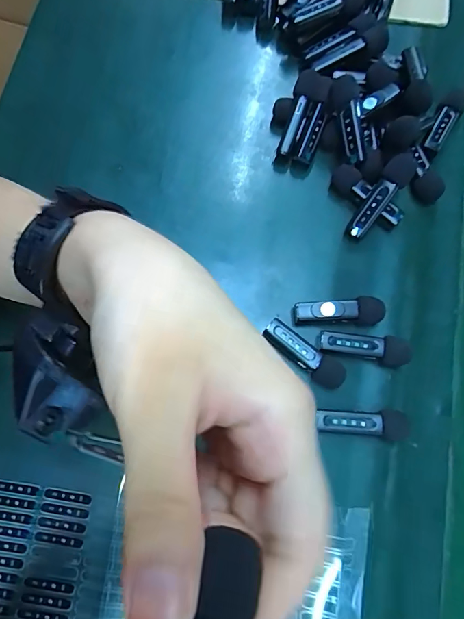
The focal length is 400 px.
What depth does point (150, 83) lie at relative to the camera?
1.219ft

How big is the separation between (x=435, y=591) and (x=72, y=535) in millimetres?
243

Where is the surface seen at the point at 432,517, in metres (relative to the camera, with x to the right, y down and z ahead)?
(0.137, 0.145, 0.289)

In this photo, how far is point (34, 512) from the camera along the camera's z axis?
0.847 ft

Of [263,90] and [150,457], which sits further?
[263,90]

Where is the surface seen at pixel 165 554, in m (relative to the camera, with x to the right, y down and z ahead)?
(-0.014, 0.050, 0.080)

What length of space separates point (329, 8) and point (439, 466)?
38.1cm

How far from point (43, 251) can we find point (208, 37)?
0.333 meters

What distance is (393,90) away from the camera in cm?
33.5

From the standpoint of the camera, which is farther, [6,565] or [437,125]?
[437,125]

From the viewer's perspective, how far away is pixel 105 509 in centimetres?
26.1

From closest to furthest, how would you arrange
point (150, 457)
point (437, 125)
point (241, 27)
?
1. point (150, 457)
2. point (437, 125)
3. point (241, 27)

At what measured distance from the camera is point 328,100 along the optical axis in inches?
13.25

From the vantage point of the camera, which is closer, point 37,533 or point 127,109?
point 37,533

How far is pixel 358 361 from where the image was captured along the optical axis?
310 mm

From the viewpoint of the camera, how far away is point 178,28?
391mm

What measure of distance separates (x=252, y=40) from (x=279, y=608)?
444mm

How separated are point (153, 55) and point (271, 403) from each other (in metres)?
0.394

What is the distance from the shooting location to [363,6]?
361mm

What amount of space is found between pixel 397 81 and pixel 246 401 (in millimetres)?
334

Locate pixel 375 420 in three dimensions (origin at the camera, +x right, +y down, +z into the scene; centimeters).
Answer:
(9.5, 7.6, 28.1)

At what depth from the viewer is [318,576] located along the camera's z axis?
0.828 feet

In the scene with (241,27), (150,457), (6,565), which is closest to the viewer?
(150,457)
